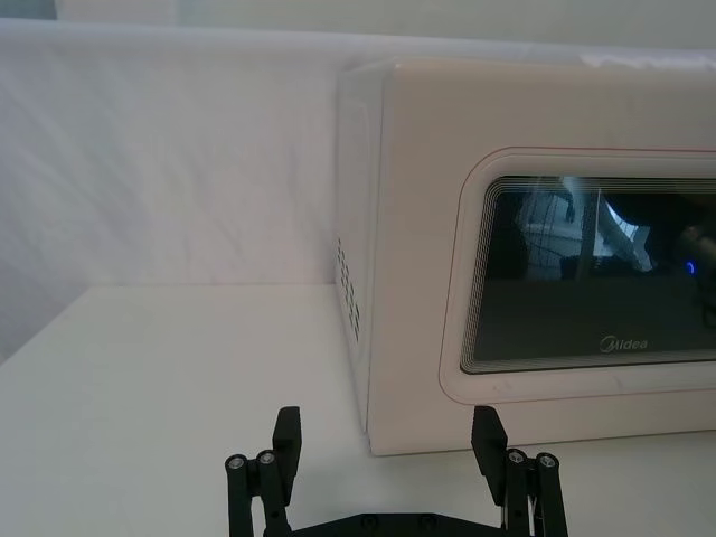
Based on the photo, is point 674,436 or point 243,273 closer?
point 674,436

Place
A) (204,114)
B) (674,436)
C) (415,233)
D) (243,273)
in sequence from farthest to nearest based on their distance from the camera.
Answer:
1. (243,273)
2. (204,114)
3. (674,436)
4. (415,233)

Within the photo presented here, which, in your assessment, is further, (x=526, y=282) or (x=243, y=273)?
(x=243, y=273)

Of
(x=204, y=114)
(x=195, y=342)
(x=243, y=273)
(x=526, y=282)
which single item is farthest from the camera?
(x=243, y=273)

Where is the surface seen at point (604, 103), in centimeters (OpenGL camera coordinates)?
(11.7, 8.0, -21.2)

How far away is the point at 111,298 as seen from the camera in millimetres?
500

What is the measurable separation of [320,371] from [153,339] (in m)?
0.170

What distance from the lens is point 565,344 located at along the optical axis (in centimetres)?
27.9

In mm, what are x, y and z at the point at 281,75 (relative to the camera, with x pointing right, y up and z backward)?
(-85, 204, -468)

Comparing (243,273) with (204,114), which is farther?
(243,273)

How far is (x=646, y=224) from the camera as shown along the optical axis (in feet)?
0.828

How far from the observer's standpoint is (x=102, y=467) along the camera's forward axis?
287mm

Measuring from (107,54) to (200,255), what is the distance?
0.229 metres

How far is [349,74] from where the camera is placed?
401mm

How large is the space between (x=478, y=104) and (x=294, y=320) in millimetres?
330

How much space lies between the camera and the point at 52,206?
48.9 centimetres

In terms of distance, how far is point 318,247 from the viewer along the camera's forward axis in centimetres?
55.2

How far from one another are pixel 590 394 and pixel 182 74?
0.470 meters

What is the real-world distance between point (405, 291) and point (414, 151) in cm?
7.4

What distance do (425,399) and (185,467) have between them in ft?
0.544

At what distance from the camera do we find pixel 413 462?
0.984 ft

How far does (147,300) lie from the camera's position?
50.0cm

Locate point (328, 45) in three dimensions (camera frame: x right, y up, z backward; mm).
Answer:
(-35, 234, -463)
